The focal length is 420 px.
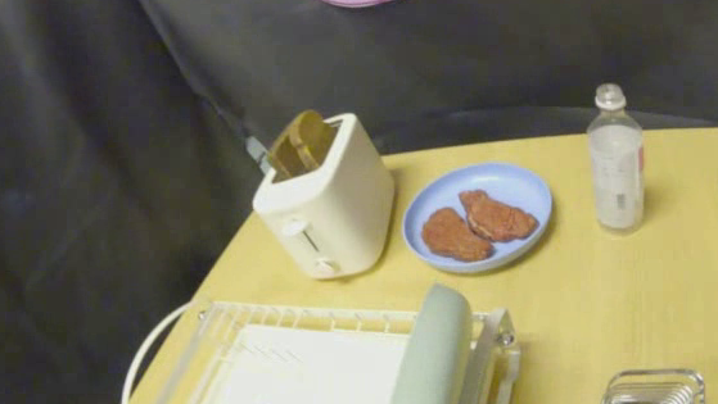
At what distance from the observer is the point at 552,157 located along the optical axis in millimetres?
579

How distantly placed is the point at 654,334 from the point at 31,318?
944 millimetres

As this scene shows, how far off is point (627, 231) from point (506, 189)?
18.7 cm

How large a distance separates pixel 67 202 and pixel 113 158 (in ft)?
0.471

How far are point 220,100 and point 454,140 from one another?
1.856ft

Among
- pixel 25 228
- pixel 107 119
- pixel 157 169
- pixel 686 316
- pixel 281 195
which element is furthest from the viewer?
pixel 157 169

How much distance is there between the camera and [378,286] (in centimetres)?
52.6

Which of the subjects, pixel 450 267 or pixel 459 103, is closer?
pixel 450 267

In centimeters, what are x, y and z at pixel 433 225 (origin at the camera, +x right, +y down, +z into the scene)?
(9.9, 3.4, 55.4)

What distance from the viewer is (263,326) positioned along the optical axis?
53.2 centimetres

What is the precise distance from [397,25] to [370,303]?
1.777 feet

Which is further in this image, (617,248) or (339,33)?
(339,33)

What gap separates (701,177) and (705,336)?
0.261 metres

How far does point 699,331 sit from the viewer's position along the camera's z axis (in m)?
0.279

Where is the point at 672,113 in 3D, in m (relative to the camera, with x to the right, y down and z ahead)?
(0.534, -0.201, 0.570)

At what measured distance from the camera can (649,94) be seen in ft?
1.887

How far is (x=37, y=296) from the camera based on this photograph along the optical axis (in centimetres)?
60.3

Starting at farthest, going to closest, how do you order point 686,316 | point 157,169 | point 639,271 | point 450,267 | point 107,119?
point 157,169
point 107,119
point 450,267
point 639,271
point 686,316

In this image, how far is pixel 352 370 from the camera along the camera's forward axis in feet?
1.365

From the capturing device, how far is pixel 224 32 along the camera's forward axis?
802 mm

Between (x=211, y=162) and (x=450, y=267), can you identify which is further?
(x=211, y=162)

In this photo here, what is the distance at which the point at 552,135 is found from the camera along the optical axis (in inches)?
29.38

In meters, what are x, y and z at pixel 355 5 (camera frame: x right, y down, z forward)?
(-0.013, -0.408, 0.681)
